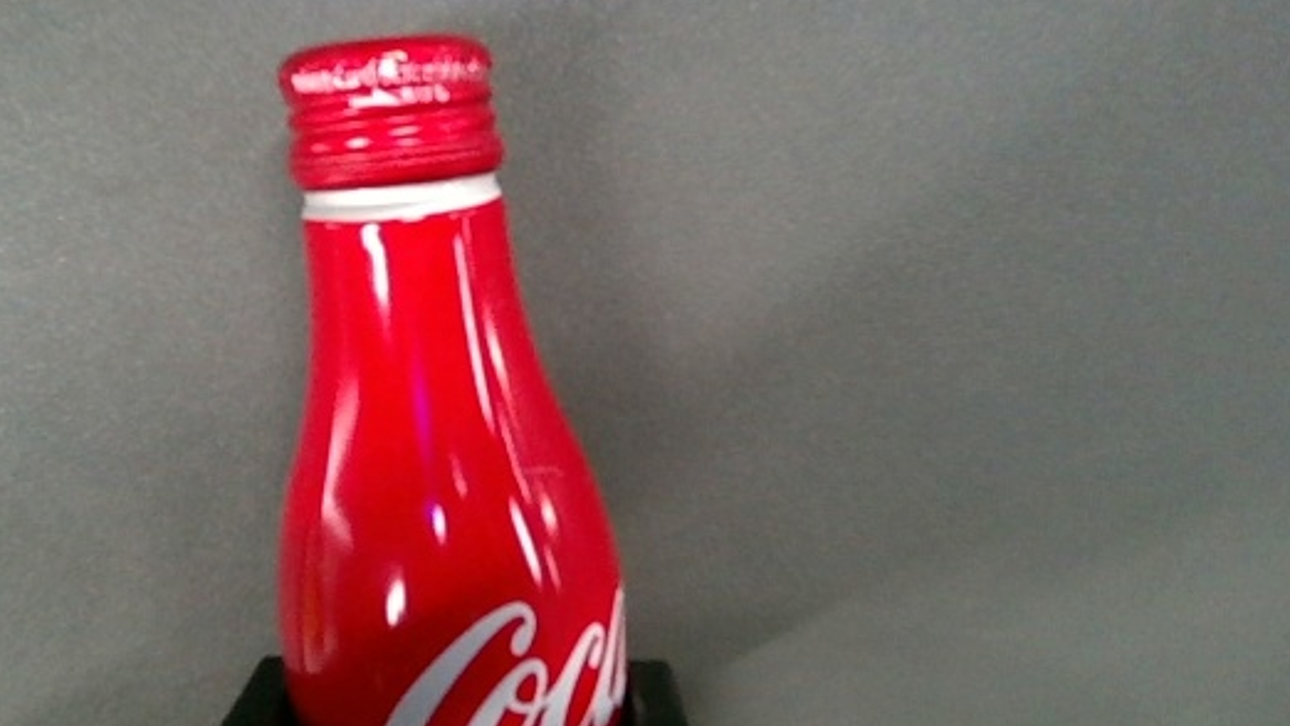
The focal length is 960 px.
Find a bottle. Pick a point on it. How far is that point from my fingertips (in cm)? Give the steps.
Where the fingertips would meet: pixel (453, 706), depth ≈ 15.5 cm
Bottle: pixel (448, 598), depth ≈ 12.0 cm
Forward = object depth - fingertip depth = 12.0 - 15.5 = -3.5 cm
Right of the fingertips ≈ 0.2 cm
Down from the fingertips ≈ -2.6 cm
Distance = √(forward² + right² + down²) = √((-3.5)² + 0.2² + (-2.6)²) = 4.4 cm
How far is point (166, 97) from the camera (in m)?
0.14
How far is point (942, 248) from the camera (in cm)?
15.3
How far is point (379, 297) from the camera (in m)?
0.12
